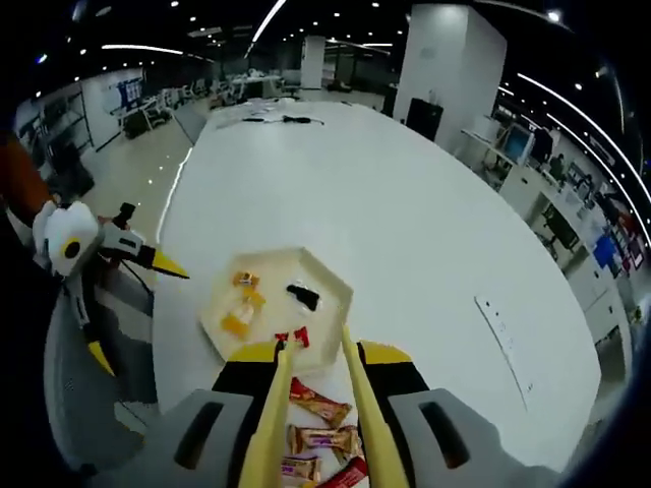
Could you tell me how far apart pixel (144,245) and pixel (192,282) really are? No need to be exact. Approximately 15 cm.
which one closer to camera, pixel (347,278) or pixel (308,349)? Pixel (308,349) is in front.
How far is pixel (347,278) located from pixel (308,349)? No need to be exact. roughly 14 cm
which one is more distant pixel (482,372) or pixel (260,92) Pixel (260,92) lies farther out.
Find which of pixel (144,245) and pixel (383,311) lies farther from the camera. Looks like pixel (383,311).
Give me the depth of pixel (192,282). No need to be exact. 32 cm or so.
